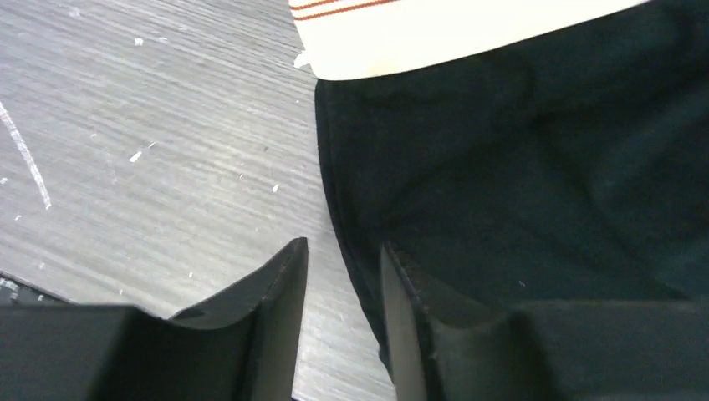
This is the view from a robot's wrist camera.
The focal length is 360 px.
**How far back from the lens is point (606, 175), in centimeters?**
15 centimeters

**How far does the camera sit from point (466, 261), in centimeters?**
17 centimeters

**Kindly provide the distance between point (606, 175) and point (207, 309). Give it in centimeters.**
16 centimeters

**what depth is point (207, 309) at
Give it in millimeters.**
76 millimeters

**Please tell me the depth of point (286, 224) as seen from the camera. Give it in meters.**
0.19 meters

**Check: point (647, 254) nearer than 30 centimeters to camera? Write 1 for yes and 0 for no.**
1

